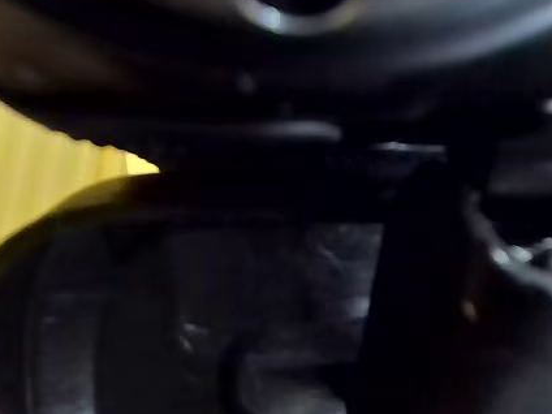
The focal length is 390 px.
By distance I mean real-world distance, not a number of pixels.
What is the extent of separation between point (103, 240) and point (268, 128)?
0.051 metres

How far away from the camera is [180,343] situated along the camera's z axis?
0.325 ft

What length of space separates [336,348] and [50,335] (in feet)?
0.234

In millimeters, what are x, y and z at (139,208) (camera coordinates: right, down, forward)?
(-26, 1, 77)

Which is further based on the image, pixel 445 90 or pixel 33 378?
pixel 33 378

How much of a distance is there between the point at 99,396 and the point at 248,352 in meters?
0.041

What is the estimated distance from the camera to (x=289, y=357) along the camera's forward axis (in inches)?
4.02

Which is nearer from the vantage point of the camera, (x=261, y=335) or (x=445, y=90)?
(x=445, y=90)

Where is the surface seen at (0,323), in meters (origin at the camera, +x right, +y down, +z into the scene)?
(-0.058, 0.025, 0.083)

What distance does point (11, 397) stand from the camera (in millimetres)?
88

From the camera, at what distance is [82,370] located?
0.099 metres

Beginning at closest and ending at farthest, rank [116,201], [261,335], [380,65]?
1. [380,65]
2. [116,201]
3. [261,335]

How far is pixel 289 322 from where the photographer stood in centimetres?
9.9

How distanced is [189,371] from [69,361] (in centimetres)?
2.9

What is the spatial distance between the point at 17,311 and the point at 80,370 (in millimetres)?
23

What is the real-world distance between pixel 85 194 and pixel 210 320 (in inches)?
1.62

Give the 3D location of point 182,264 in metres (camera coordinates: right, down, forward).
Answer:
(-0.022, 0.014, 0.092)

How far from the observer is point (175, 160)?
0.072m

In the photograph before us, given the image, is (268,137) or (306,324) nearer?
(268,137)

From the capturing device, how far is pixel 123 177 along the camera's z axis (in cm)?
8.4

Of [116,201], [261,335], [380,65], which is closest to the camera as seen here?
[380,65]

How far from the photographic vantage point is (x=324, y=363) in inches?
4.05

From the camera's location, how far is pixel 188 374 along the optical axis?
0.102m
